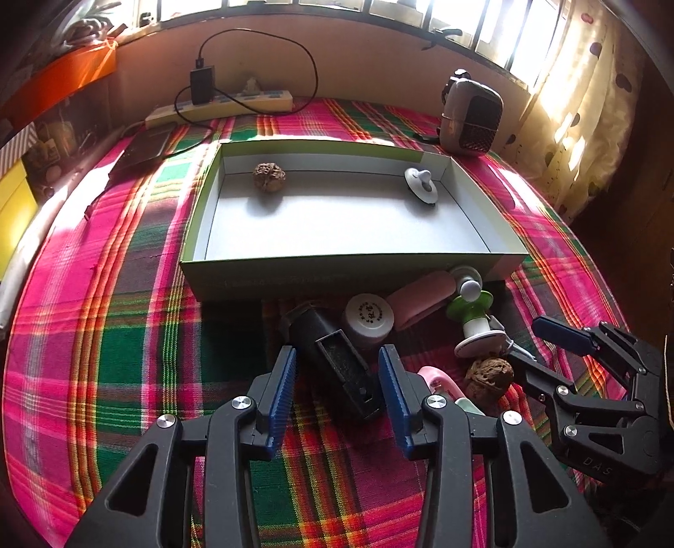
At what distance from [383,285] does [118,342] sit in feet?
0.572

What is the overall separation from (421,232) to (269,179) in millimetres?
133

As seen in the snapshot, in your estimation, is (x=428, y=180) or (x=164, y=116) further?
(x=164, y=116)

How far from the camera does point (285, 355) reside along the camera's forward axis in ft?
0.350

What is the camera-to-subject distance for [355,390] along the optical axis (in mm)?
107

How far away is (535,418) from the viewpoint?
0.409 ft

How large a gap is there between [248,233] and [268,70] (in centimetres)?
44.2

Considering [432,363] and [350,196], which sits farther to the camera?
[350,196]

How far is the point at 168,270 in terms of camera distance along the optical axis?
15.2 cm

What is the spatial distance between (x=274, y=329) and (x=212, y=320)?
0.123 ft

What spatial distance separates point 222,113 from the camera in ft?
1.054

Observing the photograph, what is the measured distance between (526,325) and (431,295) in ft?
0.358

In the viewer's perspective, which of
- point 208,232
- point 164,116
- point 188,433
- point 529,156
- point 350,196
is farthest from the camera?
point 529,156

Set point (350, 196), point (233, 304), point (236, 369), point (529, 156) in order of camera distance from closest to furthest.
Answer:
point (236, 369) → point (233, 304) → point (350, 196) → point (529, 156)

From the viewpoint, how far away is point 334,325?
125mm

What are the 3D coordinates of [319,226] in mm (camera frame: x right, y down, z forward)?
(-13, -46, 192)

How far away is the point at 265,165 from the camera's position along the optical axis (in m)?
0.192

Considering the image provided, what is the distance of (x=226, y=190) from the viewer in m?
0.203

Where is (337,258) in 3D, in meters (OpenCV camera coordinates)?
(0.000, -0.014, 0.132)

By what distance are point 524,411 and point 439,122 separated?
1.982 ft

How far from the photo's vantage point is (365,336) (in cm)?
12.7

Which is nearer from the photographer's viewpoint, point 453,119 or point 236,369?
point 236,369

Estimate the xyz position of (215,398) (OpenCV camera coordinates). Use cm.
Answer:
(-6.2, 5.7, 11.3)
